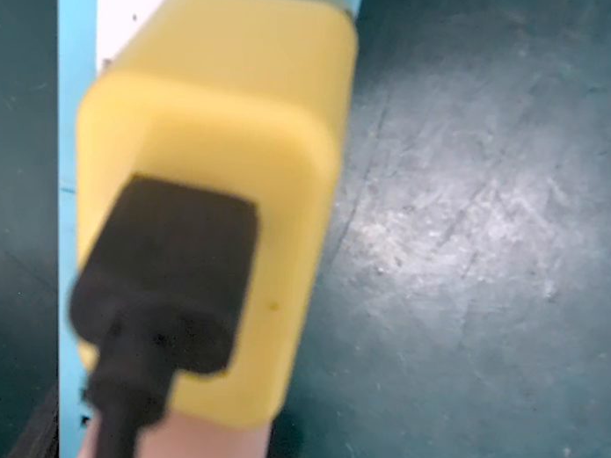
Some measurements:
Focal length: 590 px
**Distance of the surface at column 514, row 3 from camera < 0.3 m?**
Yes

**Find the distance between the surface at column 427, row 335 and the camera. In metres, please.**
Maybe 0.163 m.

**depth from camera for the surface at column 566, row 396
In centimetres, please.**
It's about 16.7 cm away.

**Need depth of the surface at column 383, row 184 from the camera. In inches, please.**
It's 5.6 in away.

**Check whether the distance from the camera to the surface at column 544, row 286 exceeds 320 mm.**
No

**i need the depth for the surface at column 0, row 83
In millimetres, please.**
The surface at column 0, row 83 sits about 138 mm away.

